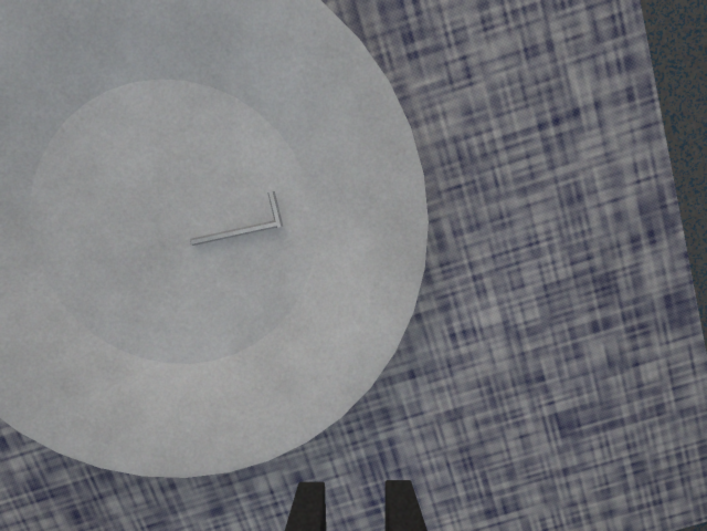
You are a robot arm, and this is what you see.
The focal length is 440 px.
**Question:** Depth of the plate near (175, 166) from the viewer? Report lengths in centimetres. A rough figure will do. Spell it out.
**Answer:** Twenty centimetres

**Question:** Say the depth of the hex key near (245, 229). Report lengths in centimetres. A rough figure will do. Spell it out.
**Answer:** Twenty centimetres

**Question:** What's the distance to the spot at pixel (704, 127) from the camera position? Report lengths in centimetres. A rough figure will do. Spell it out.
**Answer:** Twenty centimetres

